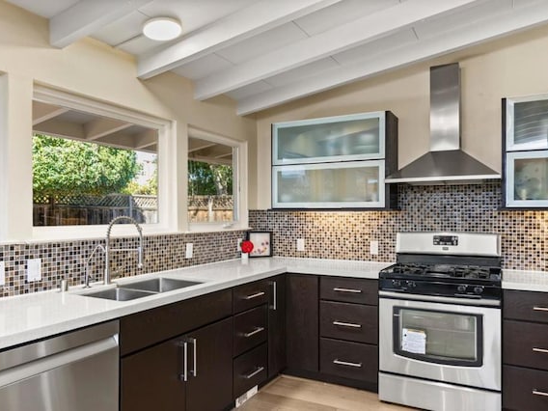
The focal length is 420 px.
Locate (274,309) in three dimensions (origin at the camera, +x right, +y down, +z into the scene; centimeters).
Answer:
(0, 78, 320)

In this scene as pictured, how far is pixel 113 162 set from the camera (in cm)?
283

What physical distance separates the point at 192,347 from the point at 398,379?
1.50m

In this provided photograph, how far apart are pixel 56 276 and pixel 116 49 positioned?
143 cm

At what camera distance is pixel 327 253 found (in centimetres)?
385

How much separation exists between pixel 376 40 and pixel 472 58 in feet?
2.97

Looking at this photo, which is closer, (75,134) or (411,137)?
(75,134)

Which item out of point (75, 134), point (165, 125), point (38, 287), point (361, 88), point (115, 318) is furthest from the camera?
point (361, 88)

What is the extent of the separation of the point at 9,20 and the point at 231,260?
2.37 m

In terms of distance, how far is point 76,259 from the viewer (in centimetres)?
240

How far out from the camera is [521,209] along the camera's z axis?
2891 mm

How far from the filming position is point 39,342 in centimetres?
154

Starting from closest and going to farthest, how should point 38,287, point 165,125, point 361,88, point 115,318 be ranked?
1. point 115,318
2. point 38,287
3. point 165,125
4. point 361,88

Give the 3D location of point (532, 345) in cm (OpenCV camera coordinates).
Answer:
(158, 86, 261)

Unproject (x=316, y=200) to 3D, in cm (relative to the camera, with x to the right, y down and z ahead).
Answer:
(36, -4, 360)

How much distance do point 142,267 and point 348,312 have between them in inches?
59.5

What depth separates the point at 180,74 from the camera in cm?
321

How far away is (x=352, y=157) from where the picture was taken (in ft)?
11.3

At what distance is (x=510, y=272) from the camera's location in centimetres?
309

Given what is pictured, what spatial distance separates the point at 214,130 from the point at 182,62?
97cm

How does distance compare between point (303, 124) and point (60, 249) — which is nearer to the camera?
point (60, 249)

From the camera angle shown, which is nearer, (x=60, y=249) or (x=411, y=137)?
(x=60, y=249)

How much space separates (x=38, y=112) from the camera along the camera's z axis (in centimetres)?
235
